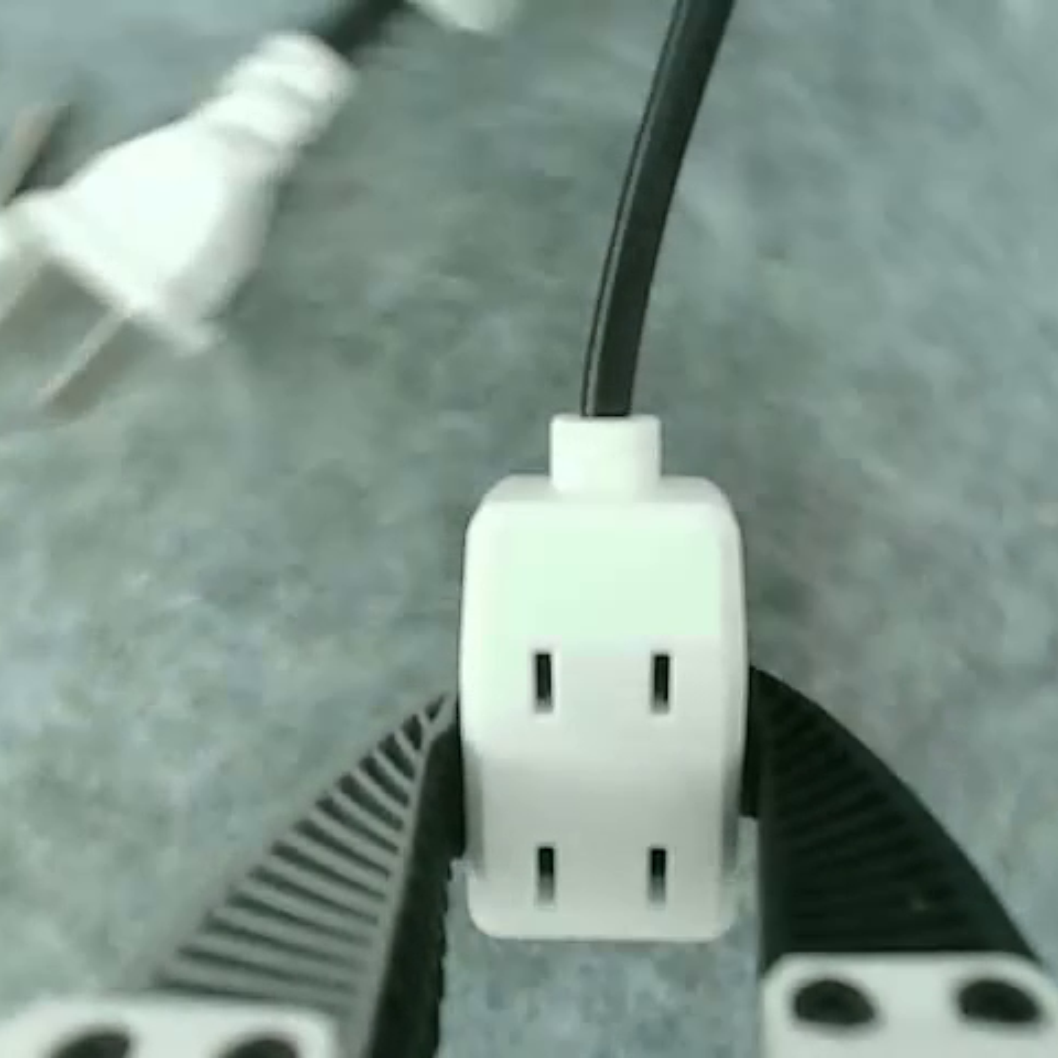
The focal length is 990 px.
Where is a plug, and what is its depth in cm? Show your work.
Pixel: (602, 644)
Edge pixels: (603, 419), (603, 937)
Size in pixels = 937 - 419 = 518 px
Actual size ≈ 5.5 cm
Distance = focal length · actual size / size in pixels = 990 · 5.5 / 518 = 10.5 cm
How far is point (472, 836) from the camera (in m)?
0.106
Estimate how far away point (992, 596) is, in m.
0.139
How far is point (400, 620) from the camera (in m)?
0.131
